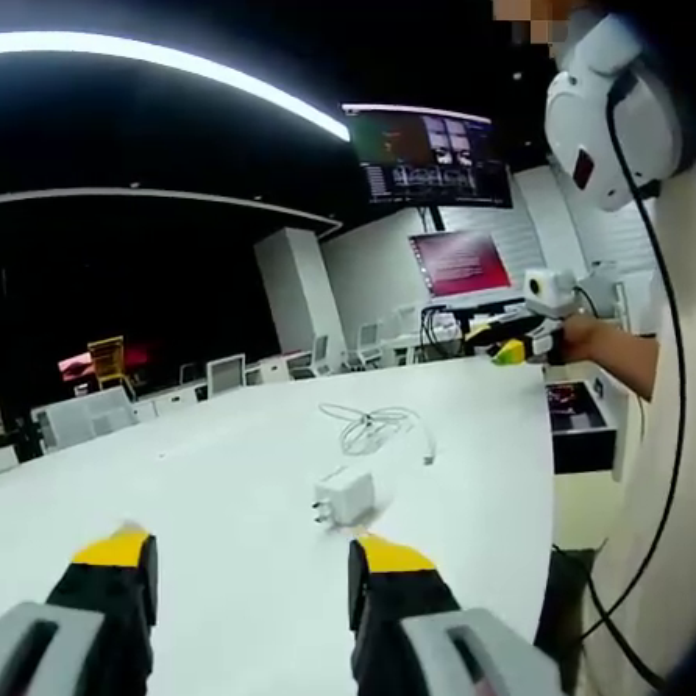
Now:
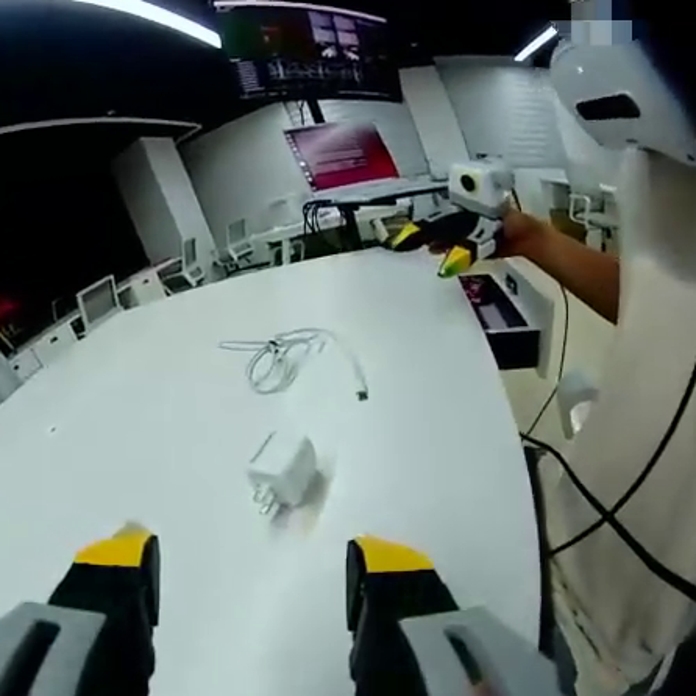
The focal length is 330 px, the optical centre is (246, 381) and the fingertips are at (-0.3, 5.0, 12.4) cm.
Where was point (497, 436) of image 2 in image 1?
[533, 509]
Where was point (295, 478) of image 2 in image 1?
[352, 498]
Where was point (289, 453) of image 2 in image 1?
[352, 478]
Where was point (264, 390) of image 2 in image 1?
[351, 452]
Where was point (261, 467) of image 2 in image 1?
[326, 484]
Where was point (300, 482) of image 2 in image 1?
[355, 505]
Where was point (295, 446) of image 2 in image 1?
[358, 475]
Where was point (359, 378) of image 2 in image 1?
[430, 447]
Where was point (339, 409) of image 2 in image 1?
[407, 470]
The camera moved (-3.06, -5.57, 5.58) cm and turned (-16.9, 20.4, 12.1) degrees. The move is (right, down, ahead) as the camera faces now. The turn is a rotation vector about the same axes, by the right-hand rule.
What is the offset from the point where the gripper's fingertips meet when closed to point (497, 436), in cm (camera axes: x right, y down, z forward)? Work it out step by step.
Same point in image 1: (533, 509)
Lens distortion: too large to triangulate
Depth by eye ≈ 18.3 cm
Right of the camera ≈ 17.9 cm
Down from the camera ≈ 3.9 cm
Offset = (right, down, depth) - fingertips = (17.9, 3.9, 18.3) - (-0.3, 5.0, 12.4) = (18.2, -1.1, 5.9) cm
Between the fingers? no
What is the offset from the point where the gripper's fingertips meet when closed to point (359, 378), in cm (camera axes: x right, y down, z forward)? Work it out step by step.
Same point in image 1: (430, 447)
Lens distortion: too large to triangulate
Depth by eye ≈ 31.3 cm
Right of the camera ≈ 11.2 cm
Down from the camera ≈ -0.3 cm
Offset = (right, down, depth) - fingertips = (11.2, -0.3, 31.3) - (-0.3, 5.0, 12.4) = (11.5, -5.3, 18.9) cm
Between the fingers? no
